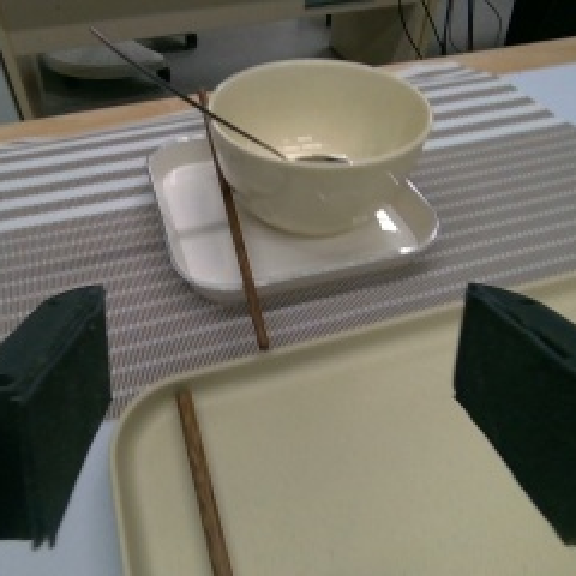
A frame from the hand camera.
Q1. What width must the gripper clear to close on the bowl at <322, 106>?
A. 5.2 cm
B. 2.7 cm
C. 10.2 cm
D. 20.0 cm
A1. C

